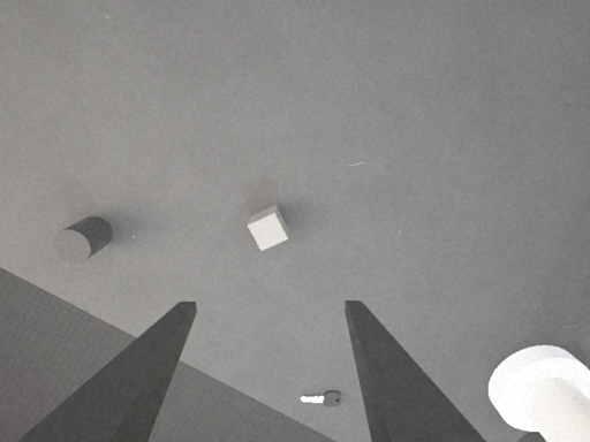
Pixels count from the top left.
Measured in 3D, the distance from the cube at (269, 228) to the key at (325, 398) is 196 millimeters.
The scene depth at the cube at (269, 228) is 236 millimeters.
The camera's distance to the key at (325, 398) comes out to 316 millimeters.
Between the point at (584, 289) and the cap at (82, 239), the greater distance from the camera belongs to the point at (584, 289).
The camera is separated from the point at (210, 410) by 1373 millimeters.
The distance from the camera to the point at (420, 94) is 232 millimeters.
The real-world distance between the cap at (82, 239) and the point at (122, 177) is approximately 54 millimeters.
